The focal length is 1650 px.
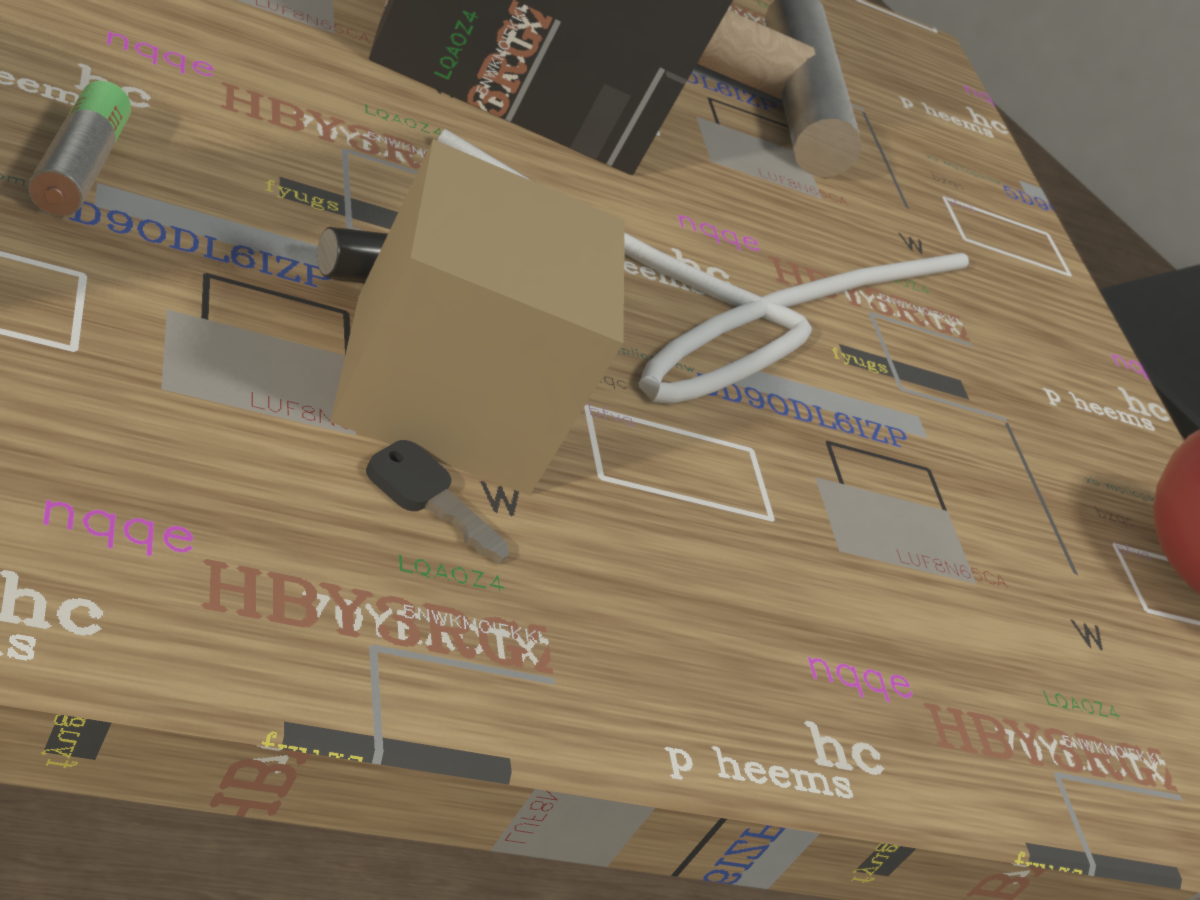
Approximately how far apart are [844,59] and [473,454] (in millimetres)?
406

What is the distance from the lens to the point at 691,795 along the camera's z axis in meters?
0.392

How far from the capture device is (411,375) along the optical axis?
1.369ft

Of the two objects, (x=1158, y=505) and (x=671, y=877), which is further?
(x=671, y=877)

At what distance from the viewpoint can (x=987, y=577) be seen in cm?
51.4

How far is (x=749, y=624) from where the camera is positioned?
17.56 inches

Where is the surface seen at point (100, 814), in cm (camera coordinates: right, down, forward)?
(-42.6, 31.1, 140.8)

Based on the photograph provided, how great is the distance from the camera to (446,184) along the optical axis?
42.5 cm

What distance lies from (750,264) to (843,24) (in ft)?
0.851

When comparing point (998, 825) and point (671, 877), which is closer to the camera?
point (998, 825)

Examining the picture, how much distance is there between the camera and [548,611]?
1.359ft

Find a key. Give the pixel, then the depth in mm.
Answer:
(431, 492), 420 mm

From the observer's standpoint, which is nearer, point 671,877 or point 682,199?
point 682,199

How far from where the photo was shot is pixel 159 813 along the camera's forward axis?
1.435 metres

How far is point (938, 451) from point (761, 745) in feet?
0.571

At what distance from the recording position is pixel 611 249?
439 mm

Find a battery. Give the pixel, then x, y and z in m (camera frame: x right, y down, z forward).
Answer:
(79, 149), at (-0.138, -0.080, 0.437)

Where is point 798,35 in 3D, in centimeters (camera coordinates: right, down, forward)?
(8.4, -17.5, 69.8)

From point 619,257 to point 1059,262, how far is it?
336mm
